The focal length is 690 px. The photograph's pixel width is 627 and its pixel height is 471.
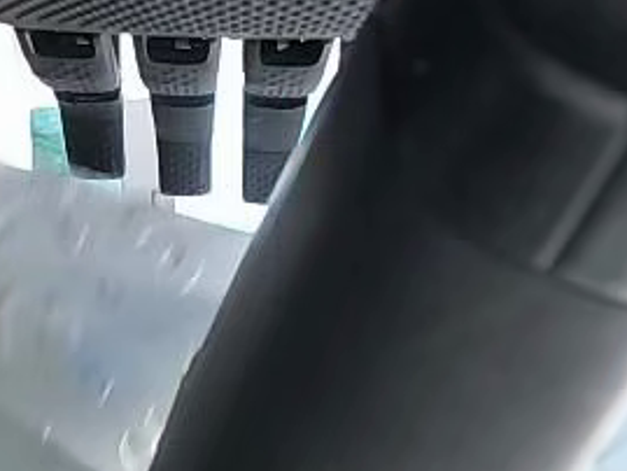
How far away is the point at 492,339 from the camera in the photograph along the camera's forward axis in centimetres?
5.2

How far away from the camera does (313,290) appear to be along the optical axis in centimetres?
5.5

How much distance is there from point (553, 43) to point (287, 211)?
0.023 m

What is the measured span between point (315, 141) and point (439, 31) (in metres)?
0.013

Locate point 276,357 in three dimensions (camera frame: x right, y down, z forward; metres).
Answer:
(-0.003, 0.010, 0.057)

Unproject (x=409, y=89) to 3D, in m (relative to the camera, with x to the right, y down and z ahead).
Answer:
(0.007, -0.011, 0.051)

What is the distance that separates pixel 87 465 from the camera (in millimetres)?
125

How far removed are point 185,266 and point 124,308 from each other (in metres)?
0.015

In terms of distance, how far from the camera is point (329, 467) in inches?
2.22

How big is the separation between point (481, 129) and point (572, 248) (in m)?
0.010

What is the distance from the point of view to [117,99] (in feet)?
0.471

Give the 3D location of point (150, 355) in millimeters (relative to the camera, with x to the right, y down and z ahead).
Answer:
(-32, 23, 133)

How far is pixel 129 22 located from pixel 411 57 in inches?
1.88

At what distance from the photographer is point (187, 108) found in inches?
5.39

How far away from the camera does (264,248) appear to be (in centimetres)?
6.0

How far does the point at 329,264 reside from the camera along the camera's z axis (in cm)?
5.4

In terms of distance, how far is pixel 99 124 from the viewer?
0.147 metres
